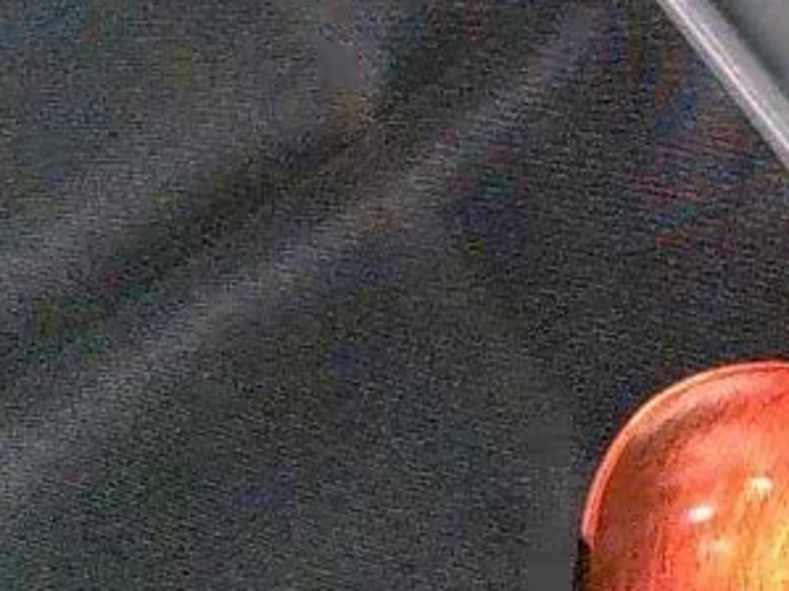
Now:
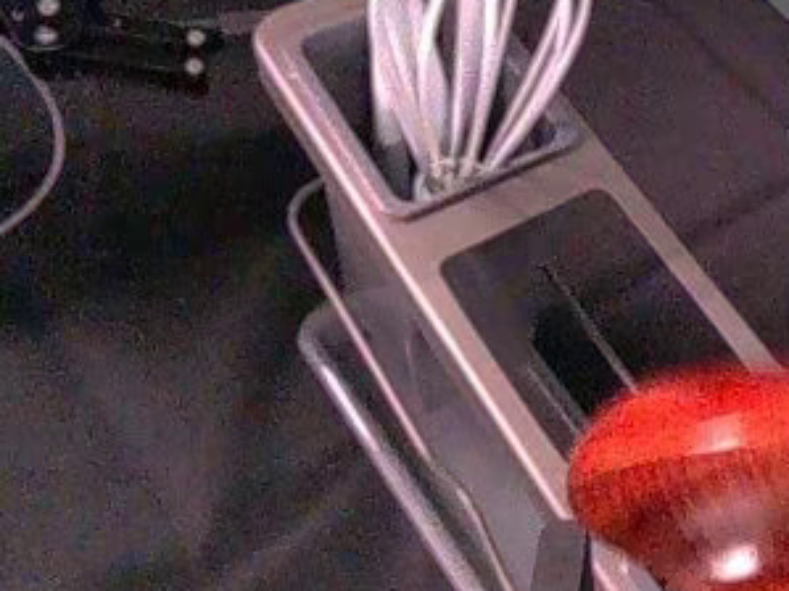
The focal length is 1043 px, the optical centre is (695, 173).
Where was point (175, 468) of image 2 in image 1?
out of view
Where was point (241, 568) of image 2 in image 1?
[440, 142]
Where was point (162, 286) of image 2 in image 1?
out of view
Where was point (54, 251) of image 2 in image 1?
out of view
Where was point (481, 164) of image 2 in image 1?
out of view
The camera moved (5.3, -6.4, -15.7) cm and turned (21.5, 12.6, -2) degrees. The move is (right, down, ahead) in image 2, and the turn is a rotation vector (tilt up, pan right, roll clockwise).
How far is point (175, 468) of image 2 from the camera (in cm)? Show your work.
In image 1: out of view, so can't triangulate
Estimated depth ≈ 34.8 cm
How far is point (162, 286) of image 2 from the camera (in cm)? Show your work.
In image 1: out of view, so can't triangulate
Estimated depth ≈ 38.6 cm
